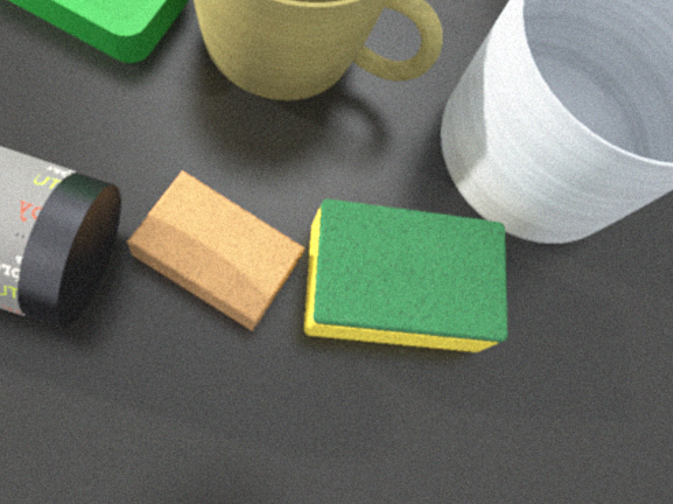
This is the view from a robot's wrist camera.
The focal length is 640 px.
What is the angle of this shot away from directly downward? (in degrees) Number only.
22
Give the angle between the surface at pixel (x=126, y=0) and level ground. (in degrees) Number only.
0
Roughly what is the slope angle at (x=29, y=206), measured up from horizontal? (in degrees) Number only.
5
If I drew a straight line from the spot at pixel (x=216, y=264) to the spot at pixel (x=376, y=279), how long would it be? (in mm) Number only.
71
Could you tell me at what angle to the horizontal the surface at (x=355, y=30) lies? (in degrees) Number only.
87
